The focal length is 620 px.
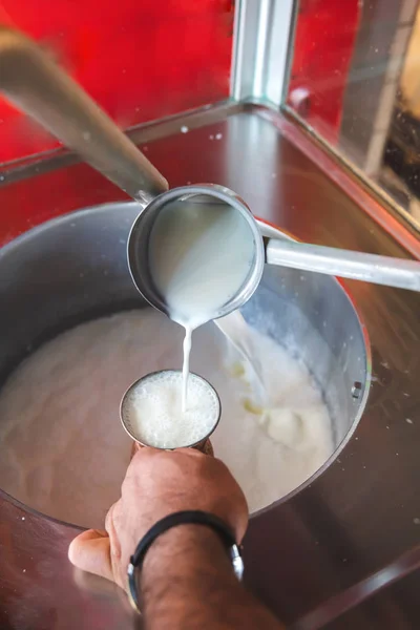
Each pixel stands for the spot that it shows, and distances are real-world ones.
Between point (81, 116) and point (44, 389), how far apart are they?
50 cm

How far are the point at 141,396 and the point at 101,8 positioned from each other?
1.72 ft

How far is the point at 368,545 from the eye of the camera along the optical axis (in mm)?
574

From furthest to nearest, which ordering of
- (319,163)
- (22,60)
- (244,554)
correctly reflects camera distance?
(319,163) → (244,554) → (22,60)

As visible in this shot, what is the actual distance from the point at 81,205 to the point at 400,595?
62 cm

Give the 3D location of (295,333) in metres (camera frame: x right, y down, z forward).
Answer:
(0.13, 0.03, 0.91)

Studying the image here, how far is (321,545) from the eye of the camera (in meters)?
0.57

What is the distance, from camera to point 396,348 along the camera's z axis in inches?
28.7

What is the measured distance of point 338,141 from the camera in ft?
3.19

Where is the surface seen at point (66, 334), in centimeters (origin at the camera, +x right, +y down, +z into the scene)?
(-22, 3, 96)

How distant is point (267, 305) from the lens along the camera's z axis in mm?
931

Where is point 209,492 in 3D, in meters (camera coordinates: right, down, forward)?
(0.00, 0.14, 0.51)

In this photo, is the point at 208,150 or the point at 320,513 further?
the point at 208,150

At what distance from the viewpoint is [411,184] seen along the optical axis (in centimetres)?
88

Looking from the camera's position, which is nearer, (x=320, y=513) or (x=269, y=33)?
(x=320, y=513)

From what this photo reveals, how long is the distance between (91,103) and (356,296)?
16.7 inches

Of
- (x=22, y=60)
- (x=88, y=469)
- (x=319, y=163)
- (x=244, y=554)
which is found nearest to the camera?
(x=22, y=60)

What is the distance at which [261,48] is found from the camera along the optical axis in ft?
3.19

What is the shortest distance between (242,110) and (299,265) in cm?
56

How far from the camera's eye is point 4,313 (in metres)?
0.86

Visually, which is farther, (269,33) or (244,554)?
(269,33)

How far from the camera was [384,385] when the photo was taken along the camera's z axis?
691 mm

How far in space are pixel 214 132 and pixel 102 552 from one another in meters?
0.68
